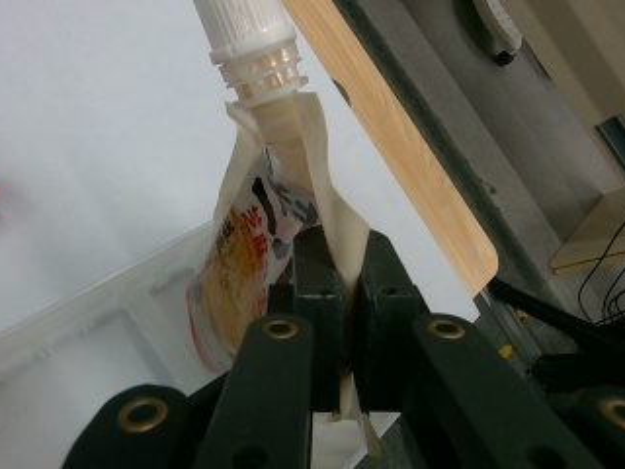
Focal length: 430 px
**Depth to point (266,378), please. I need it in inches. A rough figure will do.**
~2 inches

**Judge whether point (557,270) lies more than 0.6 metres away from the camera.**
yes

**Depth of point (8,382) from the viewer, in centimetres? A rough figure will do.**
~22 centimetres

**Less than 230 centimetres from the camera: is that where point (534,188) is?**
yes

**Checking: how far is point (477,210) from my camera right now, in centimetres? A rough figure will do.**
~138 centimetres

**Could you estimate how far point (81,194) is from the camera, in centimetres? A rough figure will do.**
~27 centimetres

